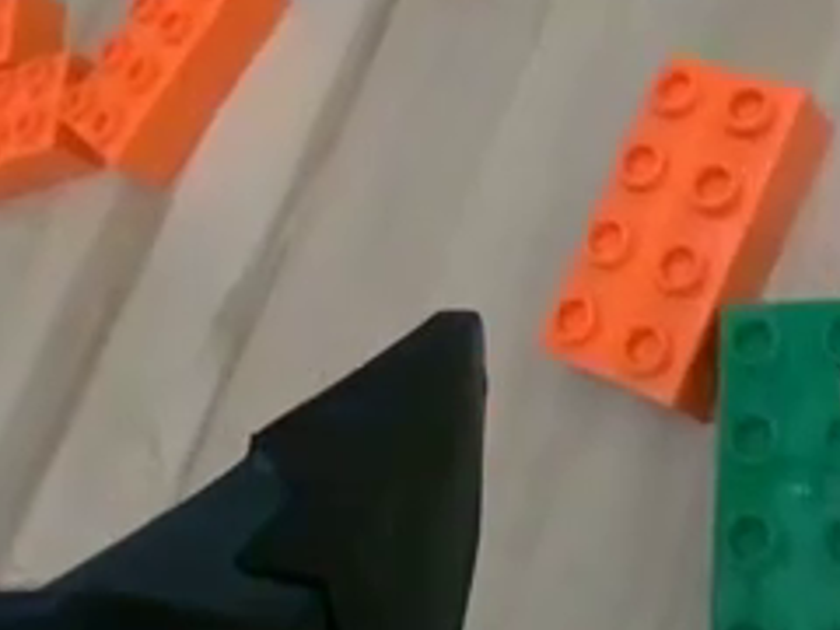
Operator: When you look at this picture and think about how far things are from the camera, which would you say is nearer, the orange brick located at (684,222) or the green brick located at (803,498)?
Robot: The nearer one is the green brick.
